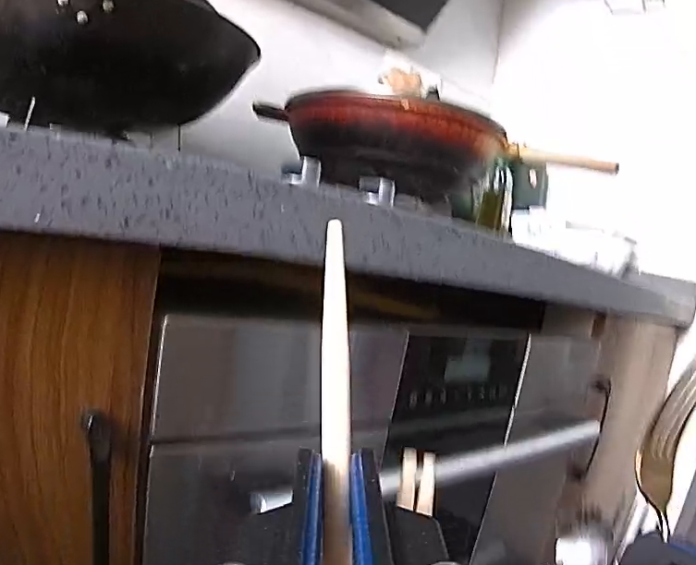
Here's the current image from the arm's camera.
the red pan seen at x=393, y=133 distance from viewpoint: 27.1 inches.
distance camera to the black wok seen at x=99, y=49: 16.3 inches.
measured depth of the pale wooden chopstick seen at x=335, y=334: 5.9 inches.
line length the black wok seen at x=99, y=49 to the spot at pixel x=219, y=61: 5.2 inches.
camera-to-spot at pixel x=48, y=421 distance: 10.1 inches.
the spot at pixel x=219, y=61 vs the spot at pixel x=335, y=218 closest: The spot at pixel x=335, y=218.
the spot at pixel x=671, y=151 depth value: 40.0 inches.
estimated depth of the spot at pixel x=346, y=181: 30.1 inches.
